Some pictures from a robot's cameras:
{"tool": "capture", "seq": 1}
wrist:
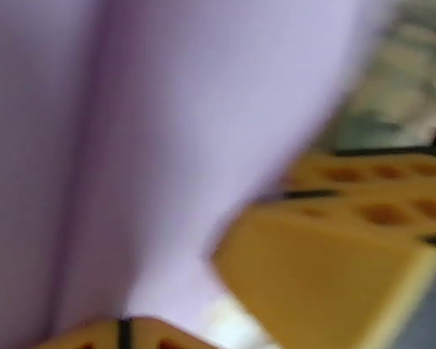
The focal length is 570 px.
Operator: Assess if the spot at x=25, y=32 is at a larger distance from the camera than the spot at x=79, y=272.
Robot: No.
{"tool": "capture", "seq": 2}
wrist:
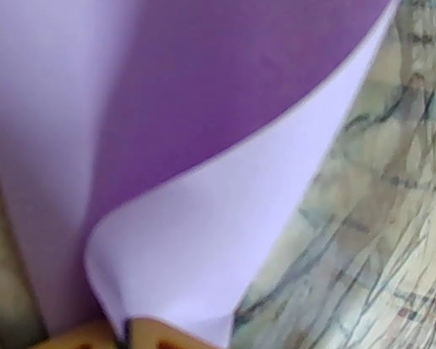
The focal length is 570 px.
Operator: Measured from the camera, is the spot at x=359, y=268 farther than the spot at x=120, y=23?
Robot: Yes.
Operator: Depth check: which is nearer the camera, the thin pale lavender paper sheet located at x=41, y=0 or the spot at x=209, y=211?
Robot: thin pale lavender paper sheet located at x=41, y=0
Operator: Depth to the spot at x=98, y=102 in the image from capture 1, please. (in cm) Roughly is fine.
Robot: 7
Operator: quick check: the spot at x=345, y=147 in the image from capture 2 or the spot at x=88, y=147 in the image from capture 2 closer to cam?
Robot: spot at x=88, y=147 in the image from capture 2
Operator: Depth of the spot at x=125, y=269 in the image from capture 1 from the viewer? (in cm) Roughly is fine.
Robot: 9
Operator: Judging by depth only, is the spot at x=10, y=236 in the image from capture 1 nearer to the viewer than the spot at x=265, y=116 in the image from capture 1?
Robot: Yes.
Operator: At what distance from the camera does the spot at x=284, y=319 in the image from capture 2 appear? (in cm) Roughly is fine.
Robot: 18
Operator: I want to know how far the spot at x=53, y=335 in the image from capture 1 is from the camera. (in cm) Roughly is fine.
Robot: 9
